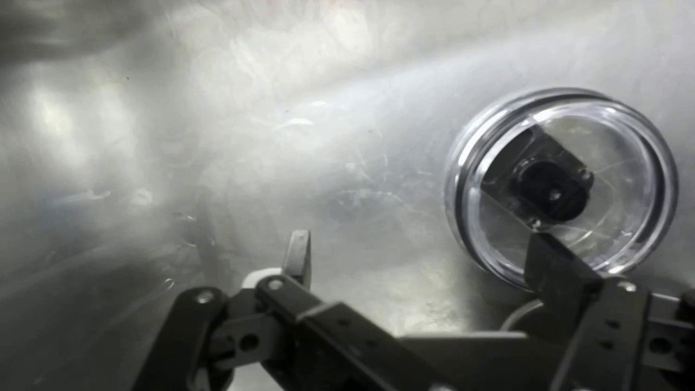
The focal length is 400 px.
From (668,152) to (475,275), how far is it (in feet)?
0.294

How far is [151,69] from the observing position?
174mm

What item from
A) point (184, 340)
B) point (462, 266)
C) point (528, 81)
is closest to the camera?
point (184, 340)

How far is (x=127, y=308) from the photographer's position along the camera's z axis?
195 millimetres

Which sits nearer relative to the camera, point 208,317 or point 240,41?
point 208,317

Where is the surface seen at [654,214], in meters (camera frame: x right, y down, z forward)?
(0.124, 0.007, 0.161)

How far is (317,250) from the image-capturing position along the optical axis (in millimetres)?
191

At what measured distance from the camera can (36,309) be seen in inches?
6.24

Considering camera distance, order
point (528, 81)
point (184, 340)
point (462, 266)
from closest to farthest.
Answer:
point (184, 340) → point (528, 81) → point (462, 266)

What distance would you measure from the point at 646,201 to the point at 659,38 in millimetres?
64

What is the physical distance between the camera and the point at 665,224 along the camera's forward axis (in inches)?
6.35

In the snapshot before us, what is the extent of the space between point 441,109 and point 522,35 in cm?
4.2

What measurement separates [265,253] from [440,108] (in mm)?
106

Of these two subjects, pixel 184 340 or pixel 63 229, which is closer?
pixel 184 340

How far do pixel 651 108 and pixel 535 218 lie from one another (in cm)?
6.4

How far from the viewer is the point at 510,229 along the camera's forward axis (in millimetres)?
174

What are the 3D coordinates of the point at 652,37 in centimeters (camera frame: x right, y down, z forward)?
(11.8, -6.2, 15.5)

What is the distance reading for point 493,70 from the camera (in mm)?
163

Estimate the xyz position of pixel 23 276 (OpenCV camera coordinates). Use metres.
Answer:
(-0.127, 0.031, 0.156)

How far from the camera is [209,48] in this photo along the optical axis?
0.170m

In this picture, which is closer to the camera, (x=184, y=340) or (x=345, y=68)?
(x=184, y=340)

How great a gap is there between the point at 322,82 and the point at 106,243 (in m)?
0.127

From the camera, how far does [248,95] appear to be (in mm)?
174
